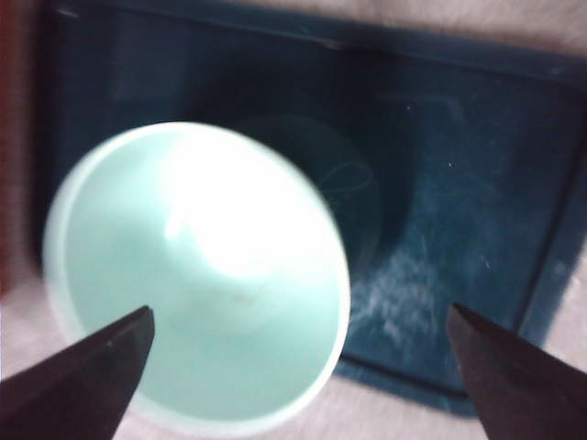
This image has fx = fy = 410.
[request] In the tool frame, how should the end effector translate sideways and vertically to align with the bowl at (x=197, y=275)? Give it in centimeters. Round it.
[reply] 5 cm to the left, then 3 cm down
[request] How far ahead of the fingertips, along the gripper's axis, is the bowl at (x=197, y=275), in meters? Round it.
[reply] 0.08 m
